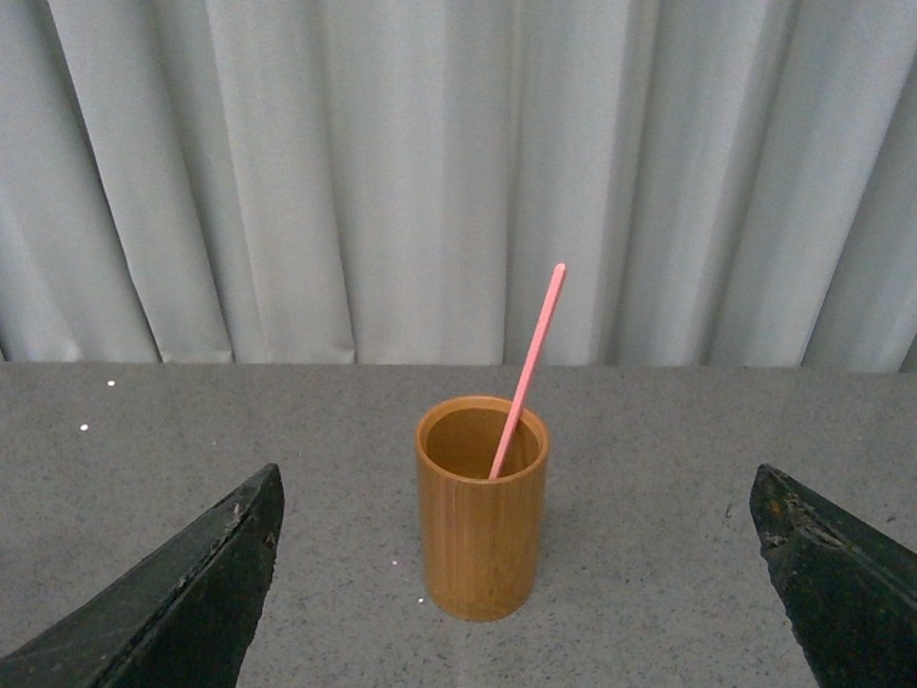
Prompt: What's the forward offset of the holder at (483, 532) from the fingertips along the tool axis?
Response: 16.2cm

